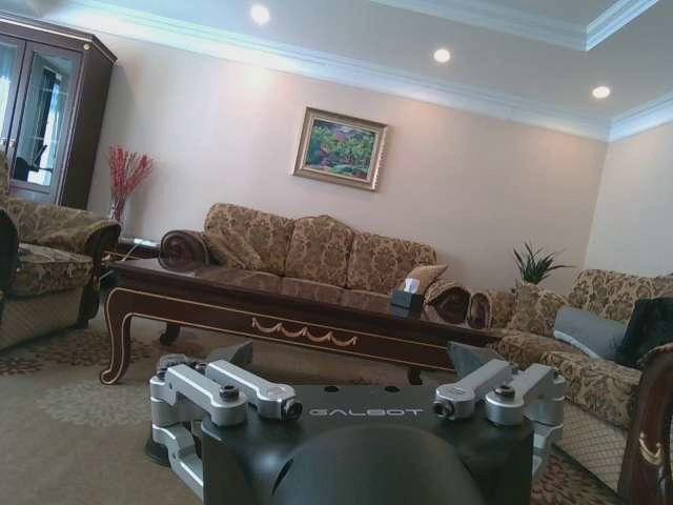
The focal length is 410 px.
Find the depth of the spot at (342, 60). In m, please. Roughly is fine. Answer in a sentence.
The range from the camera to the spot at (342, 60) is 3.8 m.
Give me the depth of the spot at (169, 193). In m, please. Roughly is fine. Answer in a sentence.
Looking through the camera, the spot at (169, 193) is about 3.8 m away.
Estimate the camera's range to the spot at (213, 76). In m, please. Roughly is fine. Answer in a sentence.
The distance from the camera to the spot at (213, 76) is 3.8 m.
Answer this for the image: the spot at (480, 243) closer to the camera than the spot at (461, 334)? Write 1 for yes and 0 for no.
0
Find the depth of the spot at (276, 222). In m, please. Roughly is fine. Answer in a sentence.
The z-distance from the camera to the spot at (276, 222) is 3.6 m.
